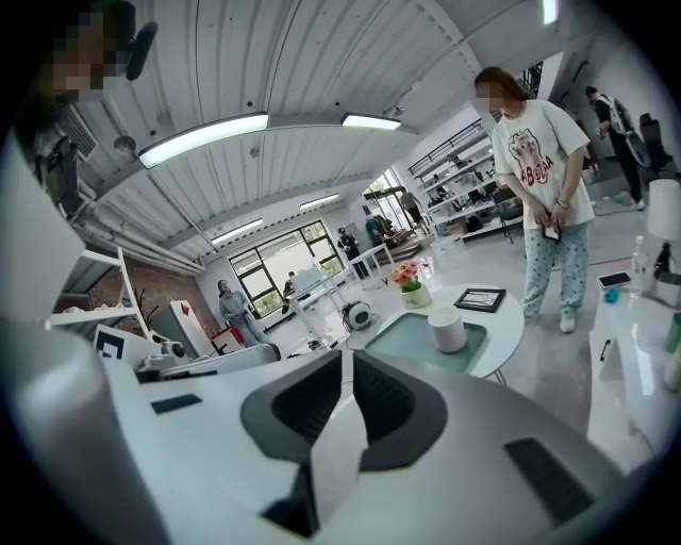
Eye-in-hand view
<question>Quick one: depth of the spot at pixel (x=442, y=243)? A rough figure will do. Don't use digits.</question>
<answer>Ten feet.</answer>
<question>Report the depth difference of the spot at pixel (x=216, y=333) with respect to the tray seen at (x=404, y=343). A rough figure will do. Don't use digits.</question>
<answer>Nine feet.</answer>
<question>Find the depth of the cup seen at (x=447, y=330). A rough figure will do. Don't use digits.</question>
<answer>One foot.</answer>
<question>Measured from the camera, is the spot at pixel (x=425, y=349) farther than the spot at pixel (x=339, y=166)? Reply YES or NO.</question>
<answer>NO.</answer>
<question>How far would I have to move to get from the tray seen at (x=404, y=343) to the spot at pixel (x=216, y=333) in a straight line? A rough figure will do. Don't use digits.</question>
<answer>Fifteen feet.</answer>
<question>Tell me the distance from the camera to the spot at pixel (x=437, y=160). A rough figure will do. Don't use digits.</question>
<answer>Nine feet.</answer>
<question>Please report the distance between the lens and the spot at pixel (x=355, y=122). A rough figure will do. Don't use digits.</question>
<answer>Six feet.</answer>
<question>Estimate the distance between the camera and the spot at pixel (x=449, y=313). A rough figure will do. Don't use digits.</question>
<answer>One foot.</answer>
